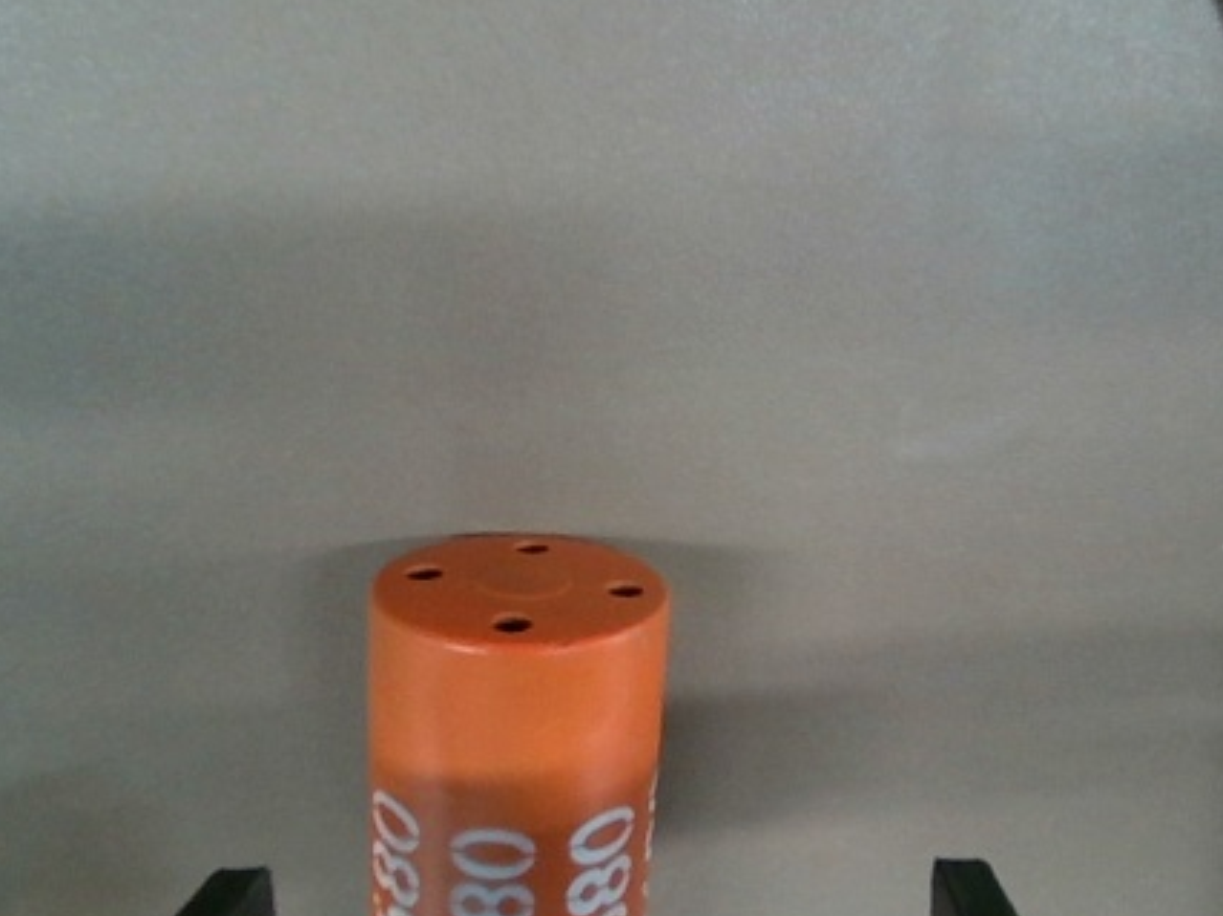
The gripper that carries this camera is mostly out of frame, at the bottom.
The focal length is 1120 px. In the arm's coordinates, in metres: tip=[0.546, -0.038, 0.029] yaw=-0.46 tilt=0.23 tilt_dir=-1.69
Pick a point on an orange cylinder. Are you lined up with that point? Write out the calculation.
Orange cylinder: at (515, 661)
Spot straight below the gripper: (610, 879)
Gap right in the image ~ -0.011 m
Gap up in the image ~ 0.038 m
Image right, in the arm's axes = (cos(yaw), sin(yaw)) = (cos(-0.46), sin(-0.46)) = (0.896, -0.444)
Image up, in the arm's axes = (-sin(yaw), cos(yaw)) = (0.444, 0.896)
Move = gap right * image right + gap up * image up = -0.011 * (0.896, -0.444) + 0.038 * (0.444, 0.896) = (0.007, 0.039) m
New position = tip + move = (0.546, -0.038) + (0.007, 0.039) = (0.553, 0.001) m
Distance to move = sqrt(0.007**2 + 0.039**2) = 0.040 m
Lined up (within 0.02 m)? 0.040 >= 0.02, so no
